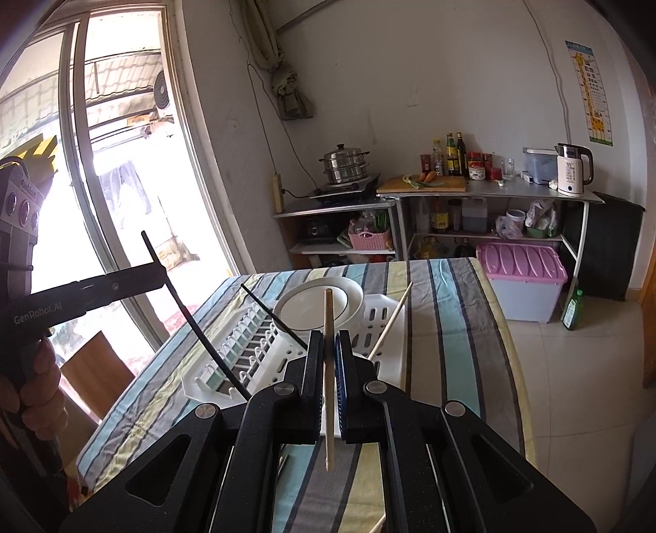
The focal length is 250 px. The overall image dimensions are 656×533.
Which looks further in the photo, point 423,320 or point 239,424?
point 423,320

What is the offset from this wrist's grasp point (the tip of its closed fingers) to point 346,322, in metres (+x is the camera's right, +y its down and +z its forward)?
(0.027, 0.031, 0.221)

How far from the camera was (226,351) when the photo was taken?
460 millimetres

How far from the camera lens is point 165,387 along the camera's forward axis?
0.402 m

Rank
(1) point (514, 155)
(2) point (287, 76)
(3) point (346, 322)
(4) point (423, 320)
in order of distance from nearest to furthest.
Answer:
(3) point (346, 322) → (4) point (423, 320) → (1) point (514, 155) → (2) point (287, 76)

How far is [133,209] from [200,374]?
2.593 m

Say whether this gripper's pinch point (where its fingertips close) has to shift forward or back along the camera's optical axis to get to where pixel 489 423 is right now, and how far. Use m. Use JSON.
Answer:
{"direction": "forward", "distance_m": 0.092}

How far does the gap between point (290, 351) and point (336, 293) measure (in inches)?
5.20

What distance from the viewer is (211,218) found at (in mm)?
1273

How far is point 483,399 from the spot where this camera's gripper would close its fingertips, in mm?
271

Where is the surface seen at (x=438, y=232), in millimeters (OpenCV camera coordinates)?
(679, -255, 1402)

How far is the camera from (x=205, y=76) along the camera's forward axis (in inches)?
35.56

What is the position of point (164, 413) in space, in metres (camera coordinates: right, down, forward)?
(-0.298, 0.254, 0.341)

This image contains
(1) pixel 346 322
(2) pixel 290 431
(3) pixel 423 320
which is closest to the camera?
(2) pixel 290 431

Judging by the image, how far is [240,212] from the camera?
1.276 m

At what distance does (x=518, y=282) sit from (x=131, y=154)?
3.674 metres

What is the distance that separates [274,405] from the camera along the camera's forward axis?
6.9 centimetres

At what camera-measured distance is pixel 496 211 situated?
1.247 metres

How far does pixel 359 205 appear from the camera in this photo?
120.5 cm

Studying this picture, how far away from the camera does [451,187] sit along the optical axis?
0.988 m

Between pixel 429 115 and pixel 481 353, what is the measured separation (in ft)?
4.679

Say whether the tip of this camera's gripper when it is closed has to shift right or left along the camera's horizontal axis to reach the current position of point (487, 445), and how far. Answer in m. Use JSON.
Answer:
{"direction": "right", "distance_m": 0.043}

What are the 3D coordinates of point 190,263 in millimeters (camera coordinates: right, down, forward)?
(-1949, -168, 3269)

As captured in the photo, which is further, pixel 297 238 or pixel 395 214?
pixel 297 238

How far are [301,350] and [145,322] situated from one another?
37.59 inches

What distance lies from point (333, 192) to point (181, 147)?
35.41 inches
